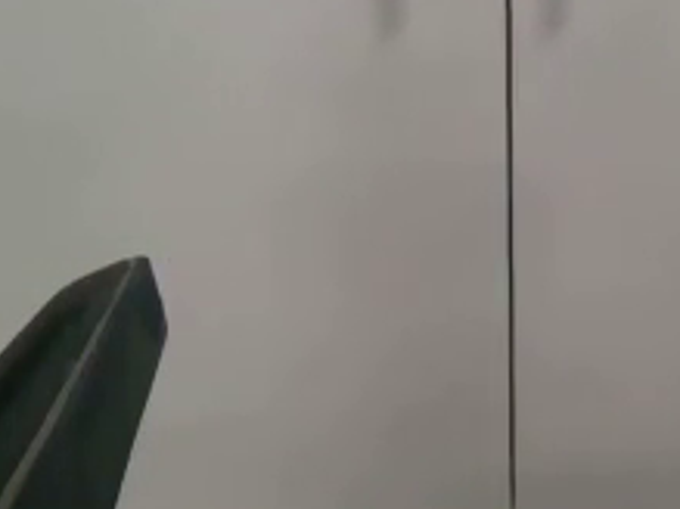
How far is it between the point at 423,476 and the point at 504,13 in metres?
0.35

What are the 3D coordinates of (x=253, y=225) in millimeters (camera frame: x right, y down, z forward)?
(-49, -17, 595)

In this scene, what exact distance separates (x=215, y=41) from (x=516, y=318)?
0.794 feet

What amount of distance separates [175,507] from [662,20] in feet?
1.61

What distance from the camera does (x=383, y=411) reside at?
679 mm

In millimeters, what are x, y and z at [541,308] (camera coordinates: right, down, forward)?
(124, 33, 612)

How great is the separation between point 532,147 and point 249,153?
0.504ft

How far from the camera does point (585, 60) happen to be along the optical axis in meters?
0.51

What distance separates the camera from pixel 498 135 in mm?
543

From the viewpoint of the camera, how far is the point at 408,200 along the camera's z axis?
0.57 metres

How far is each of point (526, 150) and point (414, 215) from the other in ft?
0.25

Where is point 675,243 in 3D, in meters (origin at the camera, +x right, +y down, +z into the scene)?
(0.195, -0.007, 0.573)

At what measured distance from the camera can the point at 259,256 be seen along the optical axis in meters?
0.61

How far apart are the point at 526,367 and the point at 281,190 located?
0.20 metres

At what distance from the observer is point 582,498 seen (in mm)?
715

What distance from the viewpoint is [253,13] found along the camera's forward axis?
51.6cm

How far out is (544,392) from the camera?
656 mm

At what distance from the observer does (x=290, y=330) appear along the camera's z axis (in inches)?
25.25
